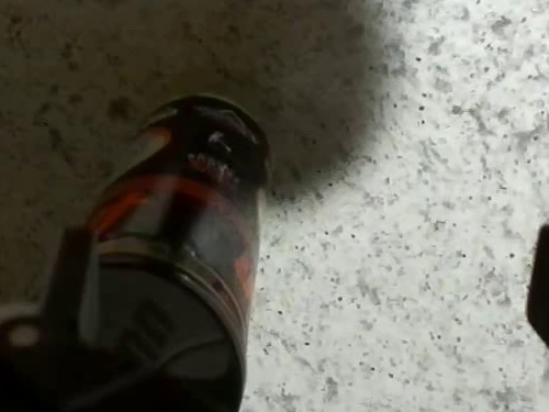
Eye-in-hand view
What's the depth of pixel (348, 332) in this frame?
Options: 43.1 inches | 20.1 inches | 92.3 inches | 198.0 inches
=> 20.1 inches
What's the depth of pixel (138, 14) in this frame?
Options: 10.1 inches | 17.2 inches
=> 17.2 inches
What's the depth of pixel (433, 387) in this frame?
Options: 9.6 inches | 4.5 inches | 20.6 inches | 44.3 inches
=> 20.6 inches
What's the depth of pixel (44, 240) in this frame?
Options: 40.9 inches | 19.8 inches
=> 19.8 inches
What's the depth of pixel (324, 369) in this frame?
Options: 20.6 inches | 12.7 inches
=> 20.6 inches
